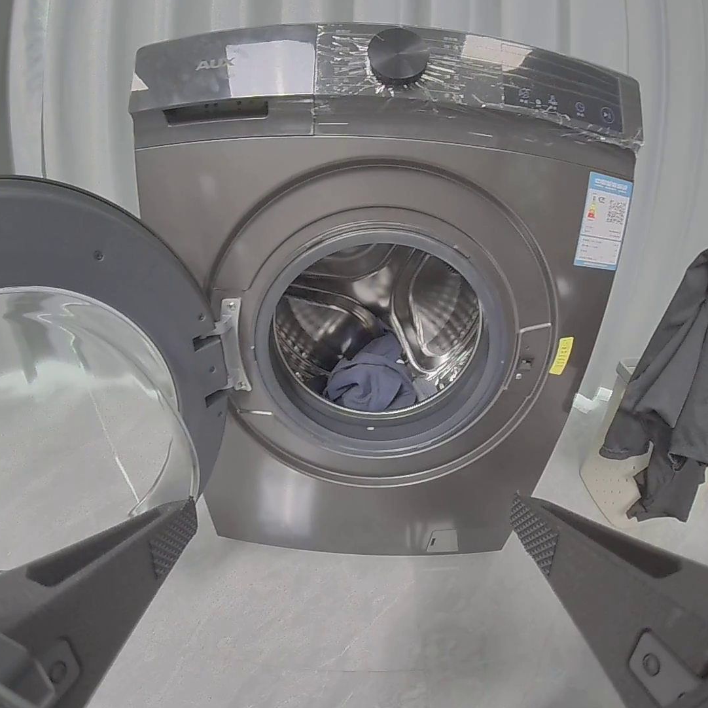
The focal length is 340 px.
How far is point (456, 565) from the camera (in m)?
0.577
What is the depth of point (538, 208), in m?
0.325
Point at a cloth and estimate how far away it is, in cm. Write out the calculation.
Location: (370, 383)
Opposite edges: (356, 353), (376, 412)
Span in the image = √((376 − 356)² + (412 − 353)²) = 62 px
True span ≈ 10.5 cm
Depth = focal length × true span / span in the image = 340 × 10.5 / 62 = 57.6 cm
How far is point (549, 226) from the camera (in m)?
0.332
